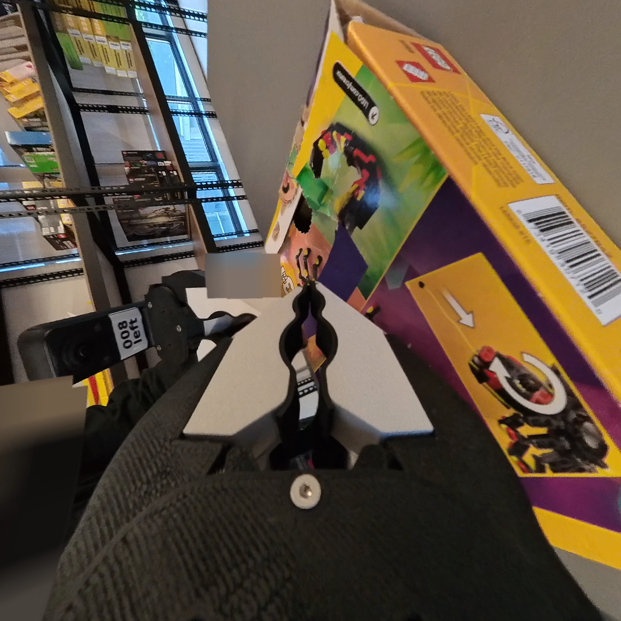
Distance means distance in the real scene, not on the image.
**Give me the direct distance from point 116,304 to point 26,263.**
68 cm or so.

**Is point 412,95 at less than 3.2 cm from the camera? Answer yes or no.**
No.

**Depth of point 394,381 from the viewer?**
Estimated at 8 cm.

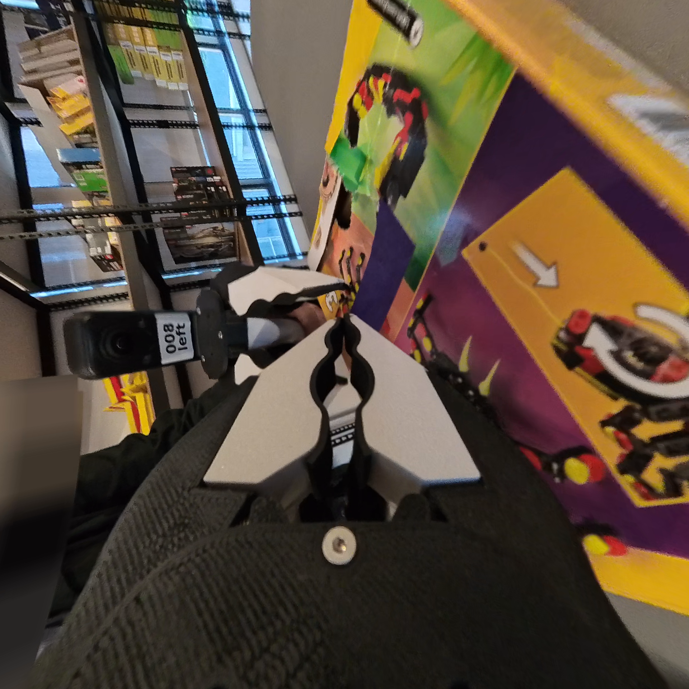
**Give me the direct distance from point 490,375 to point 155,282.**
207 cm or so.

**Is point 353,137 at less than 5.9 cm from the camera? Answer yes or no.**
No.

**Depth of point 490,375 from the viewer?**
Estimated at 8 cm.

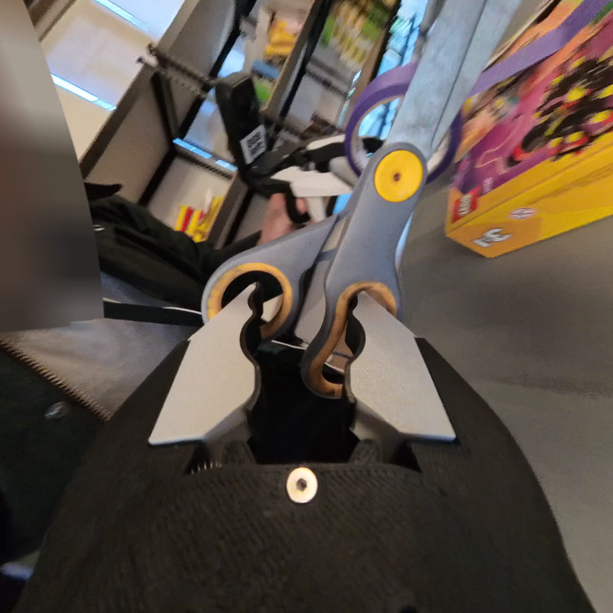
**Give me the direct distance from point 174,87 to point 519,238.**
213 cm or so.

**Is point 133,245 at less than 20 cm from the camera? Answer yes or no.**
No.

**Depth of point 317,368 from the viewer?**
Estimated at 12 cm.

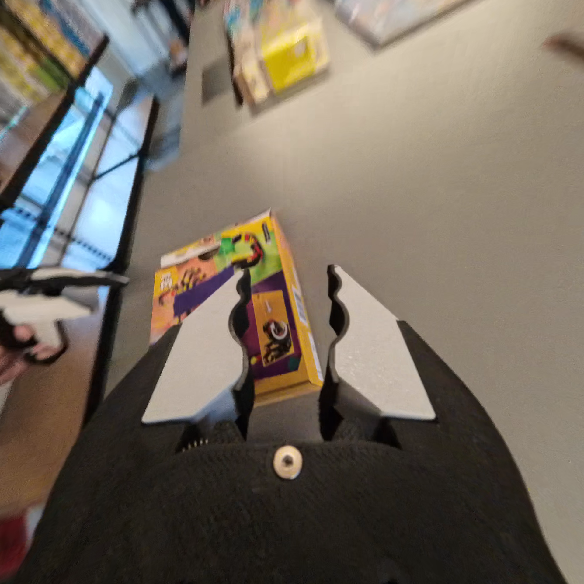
**Give me the direct distance from point 477,132 to point 294,165.**
20 cm or so.

**Is point 174,144 at less than 600 cm from the camera? Answer yes or no.**
Yes.

**Depth of point 294,165 from the viewer?**
Estimated at 33 cm.

